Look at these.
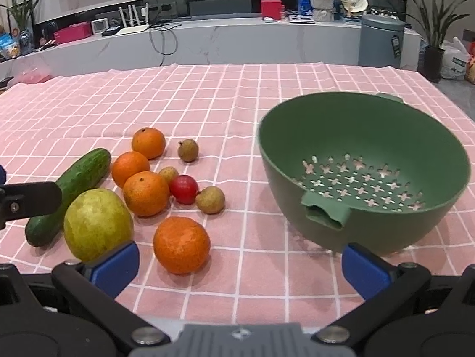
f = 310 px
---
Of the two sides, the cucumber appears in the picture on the left.
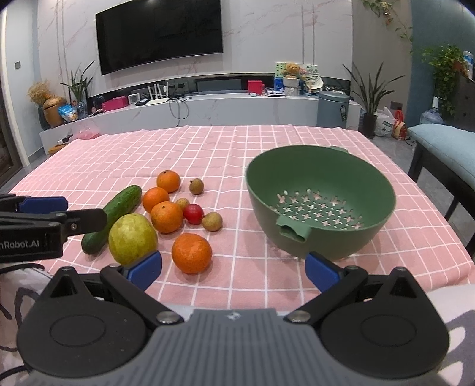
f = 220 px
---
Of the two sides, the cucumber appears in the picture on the left.
